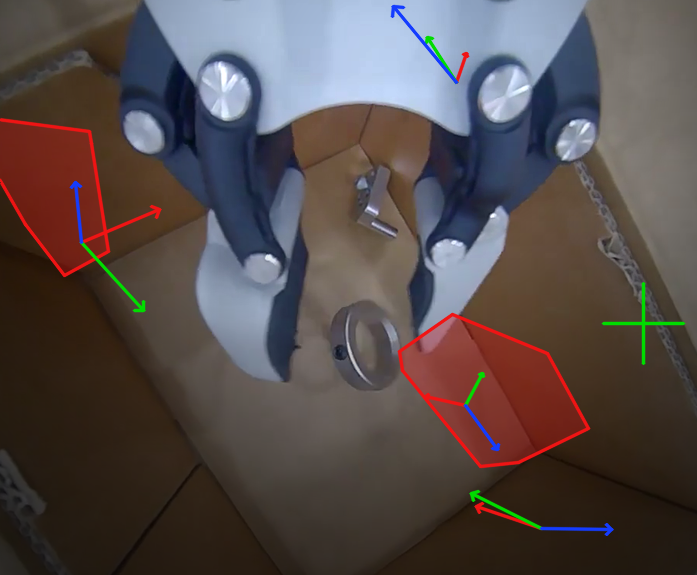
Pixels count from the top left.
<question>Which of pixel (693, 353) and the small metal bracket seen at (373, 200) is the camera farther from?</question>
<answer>the small metal bracket seen at (373, 200)</answer>
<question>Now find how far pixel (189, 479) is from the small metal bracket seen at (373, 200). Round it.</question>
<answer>9in</answer>
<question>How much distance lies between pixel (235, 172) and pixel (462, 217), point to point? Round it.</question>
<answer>2in</answer>
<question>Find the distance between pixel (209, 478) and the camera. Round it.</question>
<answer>9in</answer>
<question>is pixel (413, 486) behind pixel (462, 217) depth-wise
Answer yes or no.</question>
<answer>yes</answer>
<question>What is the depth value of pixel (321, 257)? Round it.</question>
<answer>11in</answer>
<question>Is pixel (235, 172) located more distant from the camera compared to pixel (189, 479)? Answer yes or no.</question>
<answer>no</answer>
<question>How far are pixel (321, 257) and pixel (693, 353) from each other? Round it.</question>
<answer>9in</answer>
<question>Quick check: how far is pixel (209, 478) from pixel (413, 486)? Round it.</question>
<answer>6in</answer>
